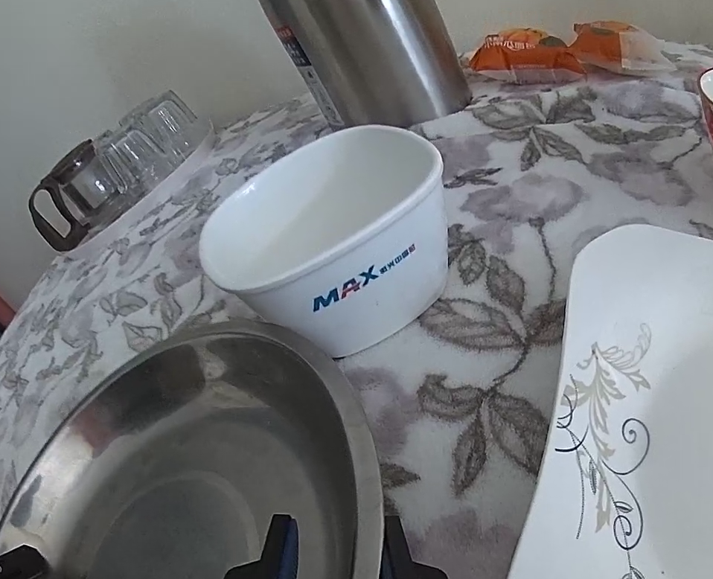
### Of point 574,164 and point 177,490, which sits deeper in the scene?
point 574,164

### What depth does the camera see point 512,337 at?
~17.6 centimetres

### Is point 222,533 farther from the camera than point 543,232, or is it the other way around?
point 543,232

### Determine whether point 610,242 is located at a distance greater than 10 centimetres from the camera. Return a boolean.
true

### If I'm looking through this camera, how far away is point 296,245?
~25.3 centimetres

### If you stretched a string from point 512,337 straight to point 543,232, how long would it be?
~6.8 centimetres

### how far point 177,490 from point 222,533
~3.8 centimetres

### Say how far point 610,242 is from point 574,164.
~11.1 centimetres

